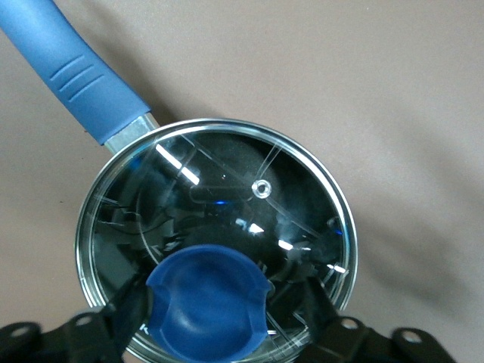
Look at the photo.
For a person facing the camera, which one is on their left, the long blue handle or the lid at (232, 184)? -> The lid.
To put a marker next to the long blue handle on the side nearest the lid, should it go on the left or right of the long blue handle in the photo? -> Right.
